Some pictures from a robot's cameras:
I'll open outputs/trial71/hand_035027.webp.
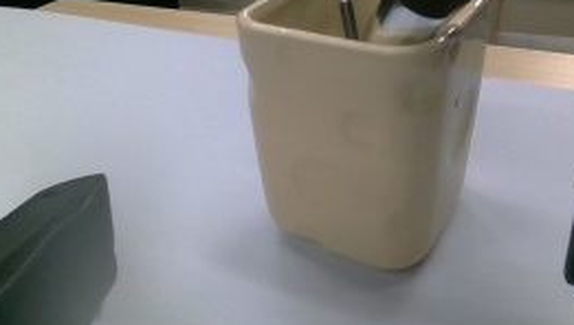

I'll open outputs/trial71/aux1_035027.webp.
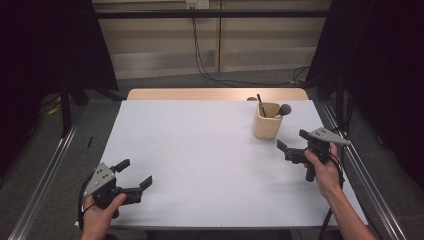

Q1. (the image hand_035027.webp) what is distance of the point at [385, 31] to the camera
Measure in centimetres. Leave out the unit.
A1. 15.6

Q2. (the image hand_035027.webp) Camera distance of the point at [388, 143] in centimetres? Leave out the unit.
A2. 16.5

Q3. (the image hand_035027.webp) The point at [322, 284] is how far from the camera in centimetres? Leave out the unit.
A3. 21.1

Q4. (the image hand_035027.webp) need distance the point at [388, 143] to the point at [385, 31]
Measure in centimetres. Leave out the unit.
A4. 3.8

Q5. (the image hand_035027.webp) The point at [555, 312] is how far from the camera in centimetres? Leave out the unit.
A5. 18.7

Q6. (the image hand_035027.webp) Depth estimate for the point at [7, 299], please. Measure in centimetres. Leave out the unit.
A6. 6.1

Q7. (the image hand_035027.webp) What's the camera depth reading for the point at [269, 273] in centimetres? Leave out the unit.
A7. 21.9

